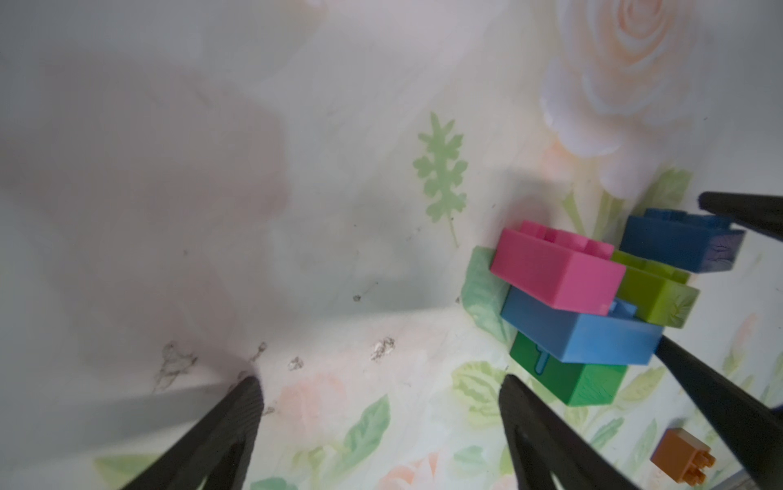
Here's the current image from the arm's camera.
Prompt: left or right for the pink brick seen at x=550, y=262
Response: right

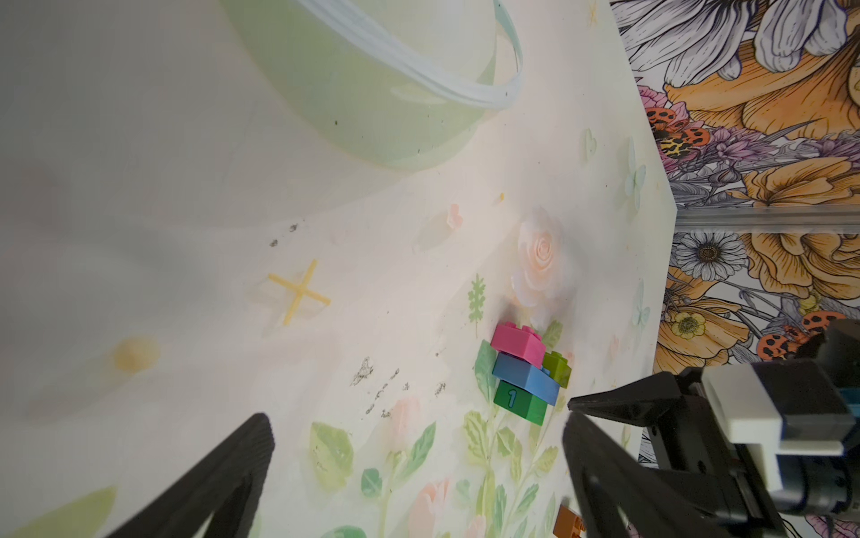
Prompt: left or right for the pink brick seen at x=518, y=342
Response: right

